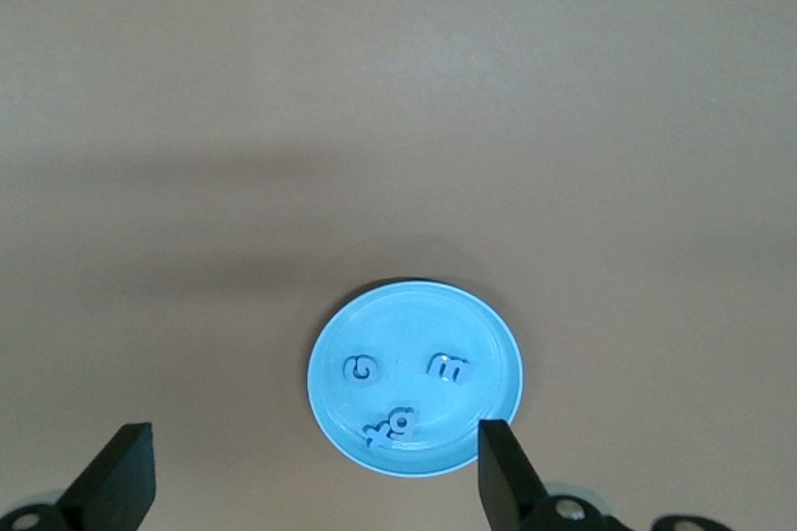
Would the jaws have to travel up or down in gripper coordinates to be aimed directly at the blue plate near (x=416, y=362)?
Down.
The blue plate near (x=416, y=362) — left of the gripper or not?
No.
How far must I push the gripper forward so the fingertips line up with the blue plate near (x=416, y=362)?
Approximately 34.7 centimetres.
